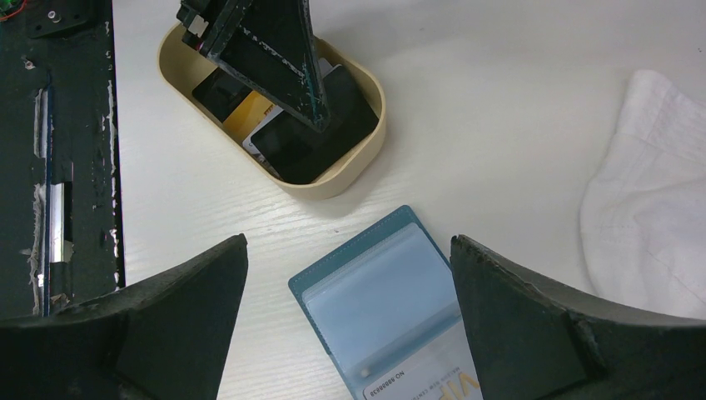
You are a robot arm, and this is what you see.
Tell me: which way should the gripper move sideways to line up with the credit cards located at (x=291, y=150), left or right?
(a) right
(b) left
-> b
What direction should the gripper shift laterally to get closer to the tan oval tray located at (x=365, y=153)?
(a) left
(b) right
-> b
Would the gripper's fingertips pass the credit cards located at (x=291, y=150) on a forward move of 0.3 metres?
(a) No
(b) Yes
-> b
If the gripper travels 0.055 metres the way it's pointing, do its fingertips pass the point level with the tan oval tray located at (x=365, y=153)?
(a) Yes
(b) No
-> b
